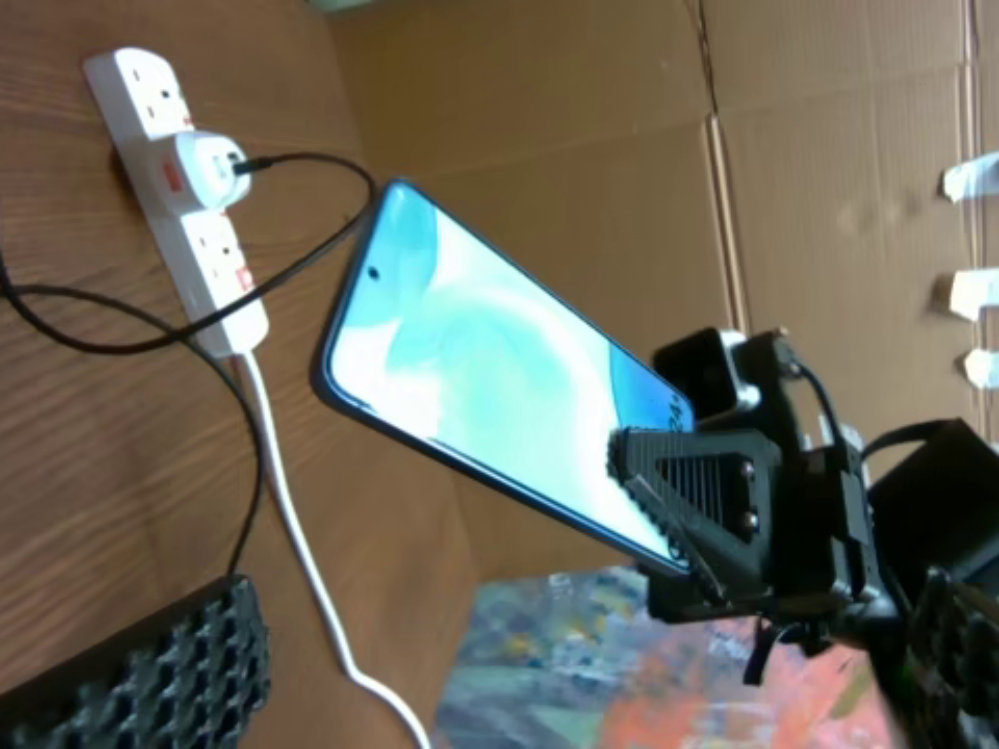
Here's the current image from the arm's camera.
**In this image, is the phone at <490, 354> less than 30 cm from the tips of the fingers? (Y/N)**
Y

